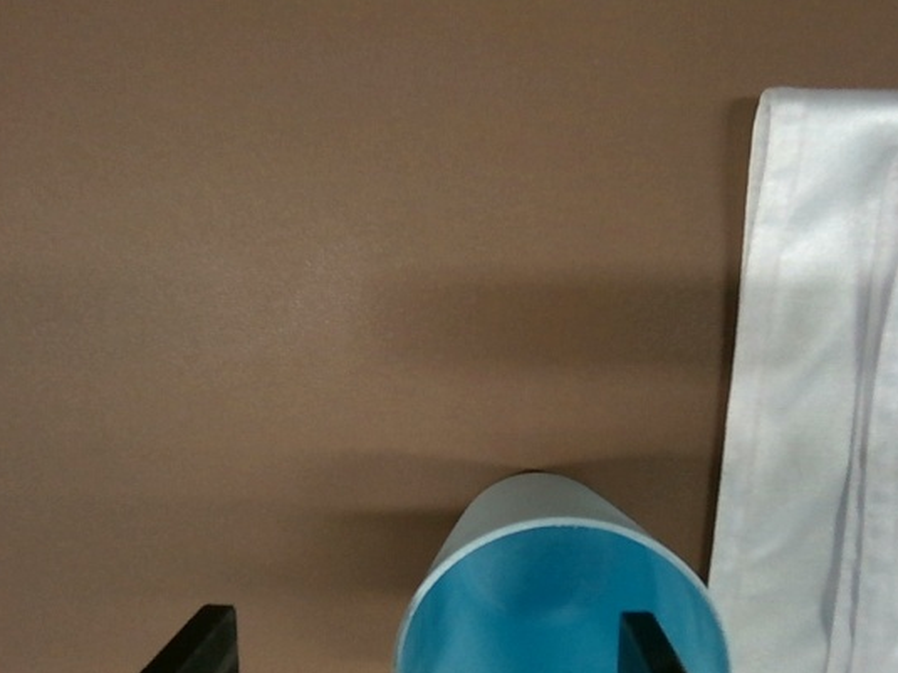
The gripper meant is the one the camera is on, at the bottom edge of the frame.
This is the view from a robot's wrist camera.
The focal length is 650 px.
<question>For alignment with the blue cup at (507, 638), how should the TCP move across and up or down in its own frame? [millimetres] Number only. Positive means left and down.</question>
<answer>[-23, 23]</answer>
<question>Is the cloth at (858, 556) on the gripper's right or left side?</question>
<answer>right</answer>
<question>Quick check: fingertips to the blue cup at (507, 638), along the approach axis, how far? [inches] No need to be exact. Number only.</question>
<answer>2</answer>
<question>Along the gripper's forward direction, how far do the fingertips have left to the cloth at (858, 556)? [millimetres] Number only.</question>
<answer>55</answer>
